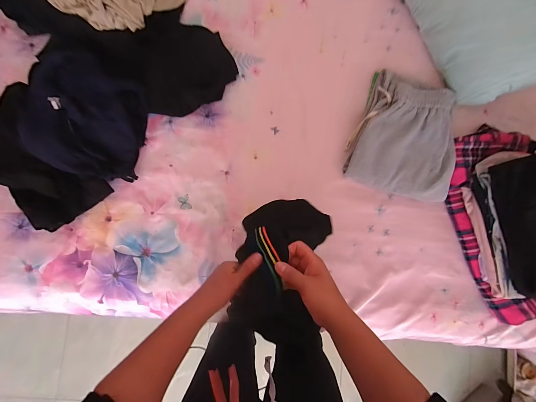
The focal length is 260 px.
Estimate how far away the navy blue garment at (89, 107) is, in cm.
63.2
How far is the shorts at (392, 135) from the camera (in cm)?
69.4
